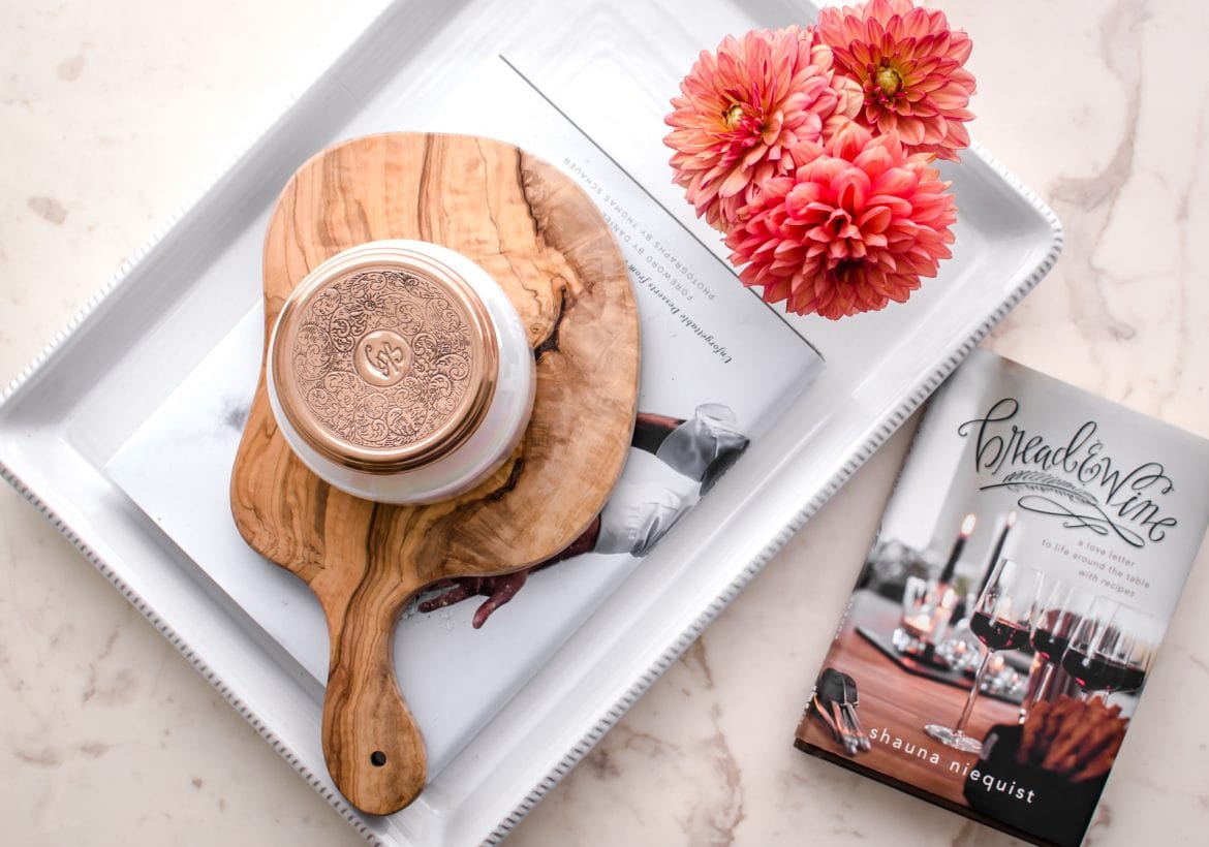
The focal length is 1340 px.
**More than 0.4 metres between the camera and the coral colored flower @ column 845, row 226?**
yes

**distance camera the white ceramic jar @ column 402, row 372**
around 0.599 metres

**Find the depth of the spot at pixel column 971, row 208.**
around 0.693 metres

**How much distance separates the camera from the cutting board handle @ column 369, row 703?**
around 0.654 metres

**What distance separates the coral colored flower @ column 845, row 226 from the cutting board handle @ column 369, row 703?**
around 0.320 metres

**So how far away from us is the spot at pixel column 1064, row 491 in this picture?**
around 0.692 metres

